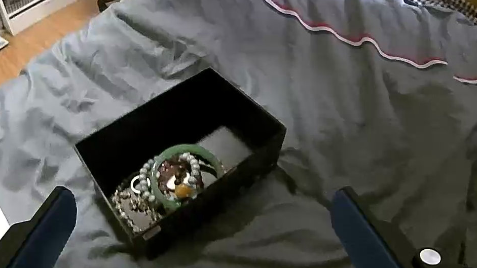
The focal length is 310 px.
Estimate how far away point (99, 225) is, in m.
0.28
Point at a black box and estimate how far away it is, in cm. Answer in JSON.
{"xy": [203, 110], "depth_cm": 36.8}
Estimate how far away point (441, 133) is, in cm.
30.6
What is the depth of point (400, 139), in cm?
31.6
